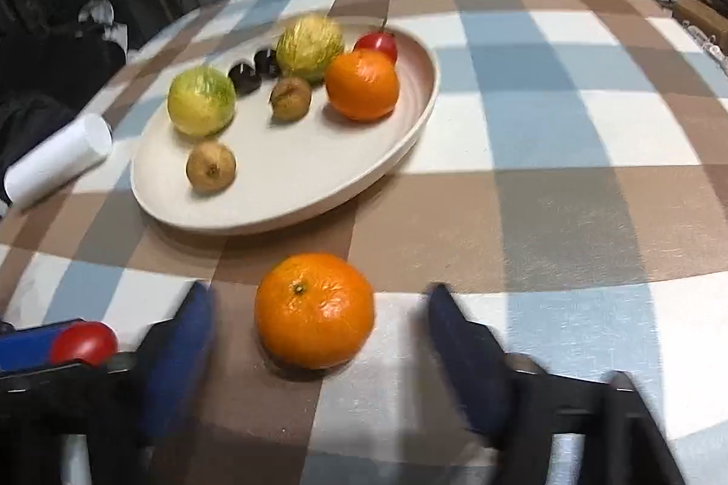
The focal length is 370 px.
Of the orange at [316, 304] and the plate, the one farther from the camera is the plate.
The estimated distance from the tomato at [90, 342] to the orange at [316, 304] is 8.9 centimeters.
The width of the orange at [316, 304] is 3.9 centimeters.
